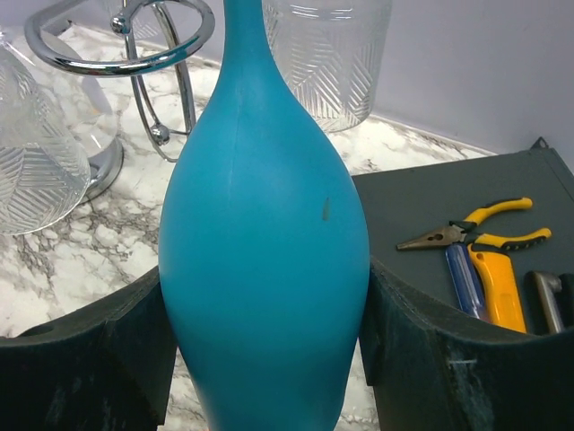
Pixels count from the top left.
Question: If I drew a straight line from the surface at (40, 268) to the surface at (317, 94), how long would it be?
Answer: 41.6 cm

Question: Determine the distance from the surface at (508, 46) to the surface at (91, 299).
Answer: 56.0 cm

Question: Is the surface at (135, 303) more than 4 cm from where the picture was taken?
Answer: yes

Question: How far is the surface at (40, 268) from me, looking through this camera?
Answer: 42.8 cm

Question: please estimate depth for the surface at (92, 371)
Answer: 7.5 cm

Question: Find the distance between the surface at (317, 94) and the camera.
Answer: 20.0 cm

Question: How far from the camera would you say the surface at (508, 46) is?
Answer: 39.2 cm

